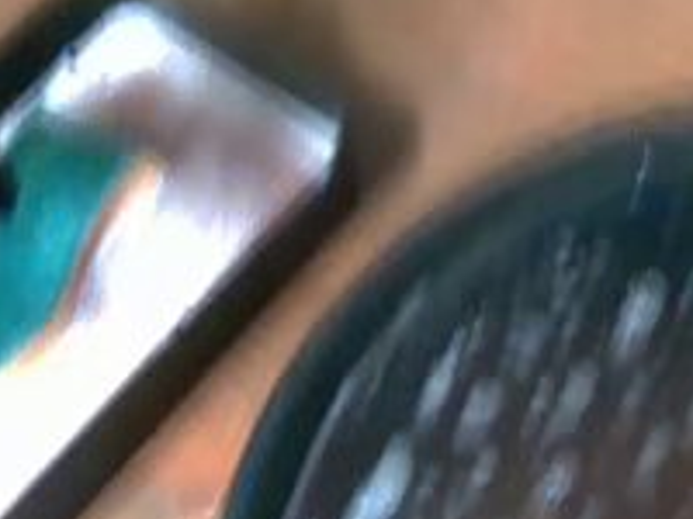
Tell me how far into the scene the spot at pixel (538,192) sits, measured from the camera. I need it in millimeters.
Approx. 425 mm.
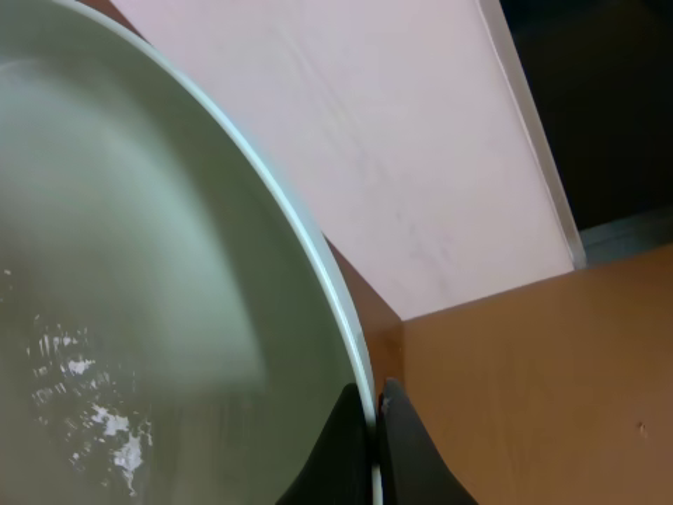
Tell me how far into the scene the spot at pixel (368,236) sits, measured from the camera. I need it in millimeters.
Approx. 807 mm.
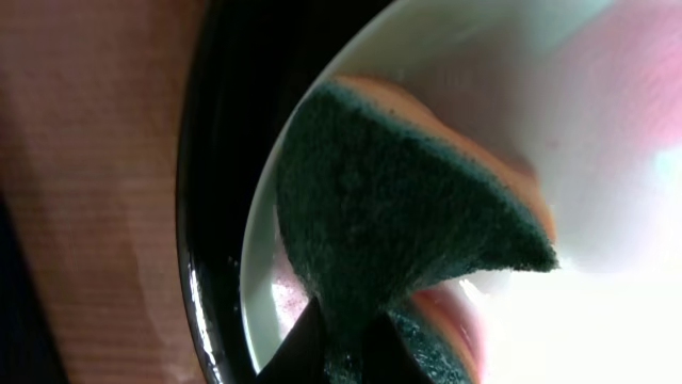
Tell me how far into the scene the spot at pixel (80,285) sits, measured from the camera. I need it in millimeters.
Approx. 124 mm.
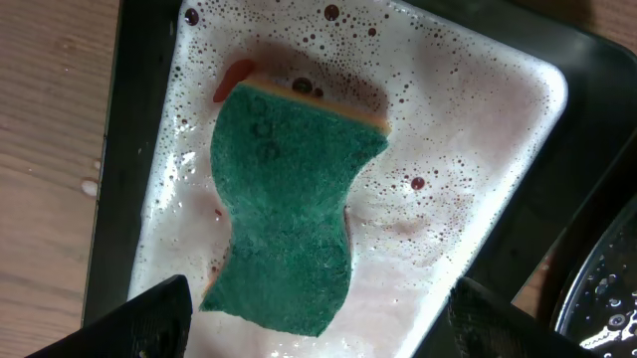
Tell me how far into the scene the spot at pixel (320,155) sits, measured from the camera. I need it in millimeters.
Approx. 127 mm.
